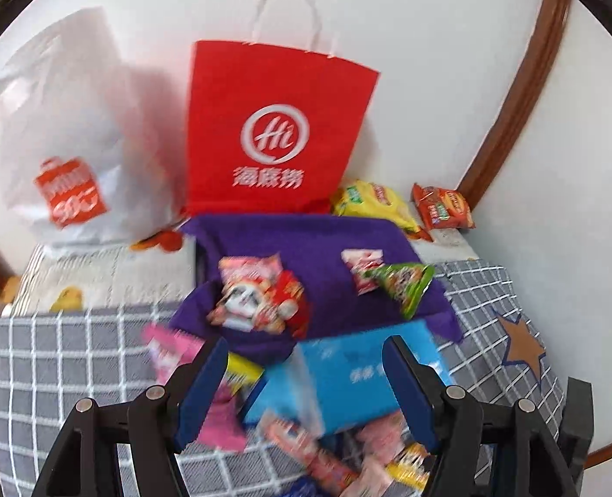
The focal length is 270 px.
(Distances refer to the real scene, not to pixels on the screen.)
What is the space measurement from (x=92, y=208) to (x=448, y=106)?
0.662m

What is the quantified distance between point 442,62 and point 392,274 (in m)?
0.436

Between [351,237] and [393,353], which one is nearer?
[393,353]

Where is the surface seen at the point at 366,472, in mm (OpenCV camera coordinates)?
(55, 199, 172)

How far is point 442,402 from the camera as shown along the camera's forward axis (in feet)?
0.212

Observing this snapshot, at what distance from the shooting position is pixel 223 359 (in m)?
0.101

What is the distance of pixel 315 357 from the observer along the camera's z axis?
219mm

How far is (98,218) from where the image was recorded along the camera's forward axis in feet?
0.857

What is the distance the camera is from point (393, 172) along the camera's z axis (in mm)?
567

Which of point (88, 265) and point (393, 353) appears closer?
point (393, 353)

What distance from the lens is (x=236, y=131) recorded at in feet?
0.996

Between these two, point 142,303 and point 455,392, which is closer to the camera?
point 455,392

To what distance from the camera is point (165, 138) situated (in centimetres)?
34.9

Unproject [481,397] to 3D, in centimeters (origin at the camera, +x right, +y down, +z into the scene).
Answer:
(24.8, 20.3, 27.2)

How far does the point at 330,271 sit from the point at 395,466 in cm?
26.8

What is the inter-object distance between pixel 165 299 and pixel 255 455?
201mm

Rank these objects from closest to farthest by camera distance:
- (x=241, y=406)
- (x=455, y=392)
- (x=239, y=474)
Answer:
(x=455, y=392) < (x=239, y=474) < (x=241, y=406)

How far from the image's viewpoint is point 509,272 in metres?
0.557

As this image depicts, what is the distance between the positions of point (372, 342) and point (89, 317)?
12.26 inches

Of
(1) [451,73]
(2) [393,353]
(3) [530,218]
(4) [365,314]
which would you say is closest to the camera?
(2) [393,353]

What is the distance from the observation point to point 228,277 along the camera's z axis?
0.287 metres

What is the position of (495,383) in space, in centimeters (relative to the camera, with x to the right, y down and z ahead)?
(28.8, 19.7, 28.8)

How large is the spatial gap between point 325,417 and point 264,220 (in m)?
0.279
